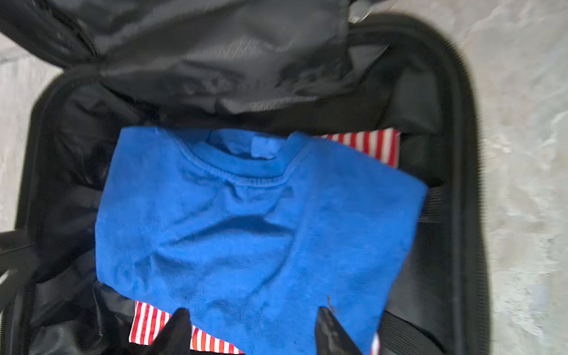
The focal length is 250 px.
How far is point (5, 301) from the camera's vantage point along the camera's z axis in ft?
0.48

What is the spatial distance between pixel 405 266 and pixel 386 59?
0.14m

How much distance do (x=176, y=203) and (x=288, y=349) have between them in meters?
0.15

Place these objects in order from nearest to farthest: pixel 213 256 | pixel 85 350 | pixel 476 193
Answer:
pixel 476 193, pixel 213 256, pixel 85 350

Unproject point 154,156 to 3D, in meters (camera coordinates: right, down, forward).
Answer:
(-0.132, -0.020, 0.240)

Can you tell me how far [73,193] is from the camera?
0.851 feet

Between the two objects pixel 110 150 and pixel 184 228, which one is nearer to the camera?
pixel 184 228

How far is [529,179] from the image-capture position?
244 millimetres

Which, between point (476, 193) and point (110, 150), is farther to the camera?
point (110, 150)

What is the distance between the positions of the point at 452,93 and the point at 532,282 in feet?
0.57

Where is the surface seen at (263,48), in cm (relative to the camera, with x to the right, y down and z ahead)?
(-1.7, -9.1, 19.1)

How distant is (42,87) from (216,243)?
48.4cm

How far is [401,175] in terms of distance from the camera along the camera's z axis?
16.9cm

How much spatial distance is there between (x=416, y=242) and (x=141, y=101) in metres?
0.30

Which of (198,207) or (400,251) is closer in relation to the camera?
(400,251)

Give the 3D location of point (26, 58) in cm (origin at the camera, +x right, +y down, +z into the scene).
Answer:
(-51.4, -22.5, 43.6)

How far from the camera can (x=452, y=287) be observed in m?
0.16

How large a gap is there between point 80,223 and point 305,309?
0.880ft

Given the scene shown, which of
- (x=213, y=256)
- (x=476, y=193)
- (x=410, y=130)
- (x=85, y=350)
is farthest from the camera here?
(x=85, y=350)

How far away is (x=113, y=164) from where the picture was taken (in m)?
0.25

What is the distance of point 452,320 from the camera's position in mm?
158

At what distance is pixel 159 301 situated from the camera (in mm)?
235

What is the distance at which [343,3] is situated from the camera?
0.571 ft
